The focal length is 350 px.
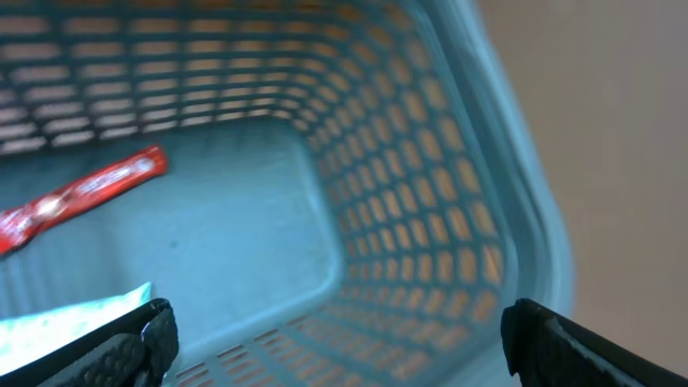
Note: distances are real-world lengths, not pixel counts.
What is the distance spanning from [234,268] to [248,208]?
6.8 cm

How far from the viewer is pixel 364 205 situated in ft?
1.238

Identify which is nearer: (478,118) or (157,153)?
(478,118)

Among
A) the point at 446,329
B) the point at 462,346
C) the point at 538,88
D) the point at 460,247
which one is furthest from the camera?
the point at 538,88

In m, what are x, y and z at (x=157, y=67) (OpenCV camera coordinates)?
(-0.147, -0.100, 0.271)

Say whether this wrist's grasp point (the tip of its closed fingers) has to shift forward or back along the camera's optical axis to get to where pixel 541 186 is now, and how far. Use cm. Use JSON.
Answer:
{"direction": "forward", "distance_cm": 13.9}

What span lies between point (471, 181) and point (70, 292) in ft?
1.160

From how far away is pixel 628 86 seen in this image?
0.381 meters

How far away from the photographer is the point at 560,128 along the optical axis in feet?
1.486

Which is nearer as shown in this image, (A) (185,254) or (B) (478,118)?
(B) (478,118)

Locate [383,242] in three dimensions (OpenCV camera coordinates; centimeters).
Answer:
(4.0, 5.0, 36.4)

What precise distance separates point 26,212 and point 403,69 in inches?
13.49

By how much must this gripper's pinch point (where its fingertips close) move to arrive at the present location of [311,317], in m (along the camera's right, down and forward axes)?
(-0.034, 0.095, 0.270)

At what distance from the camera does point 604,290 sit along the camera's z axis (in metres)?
0.460

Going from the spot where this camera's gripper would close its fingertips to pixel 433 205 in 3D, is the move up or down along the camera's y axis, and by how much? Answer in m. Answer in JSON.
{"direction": "up", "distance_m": 0.024}

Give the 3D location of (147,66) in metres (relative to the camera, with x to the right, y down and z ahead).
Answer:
(-0.151, -0.099, 0.266)

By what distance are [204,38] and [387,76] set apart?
0.496 ft

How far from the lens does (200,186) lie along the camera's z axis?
1.235 ft

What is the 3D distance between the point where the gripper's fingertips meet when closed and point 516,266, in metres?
0.189

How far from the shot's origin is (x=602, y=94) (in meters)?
0.403

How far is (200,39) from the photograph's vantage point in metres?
0.261

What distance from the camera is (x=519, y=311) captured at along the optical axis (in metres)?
0.092

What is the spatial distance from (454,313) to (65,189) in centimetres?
35.2

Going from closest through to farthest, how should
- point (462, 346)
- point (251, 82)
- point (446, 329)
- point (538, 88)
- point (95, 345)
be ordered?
point (95, 345)
point (462, 346)
point (446, 329)
point (251, 82)
point (538, 88)

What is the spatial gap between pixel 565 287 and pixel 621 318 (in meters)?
0.332

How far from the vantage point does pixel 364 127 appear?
1.146ft

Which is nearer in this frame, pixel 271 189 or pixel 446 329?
pixel 446 329
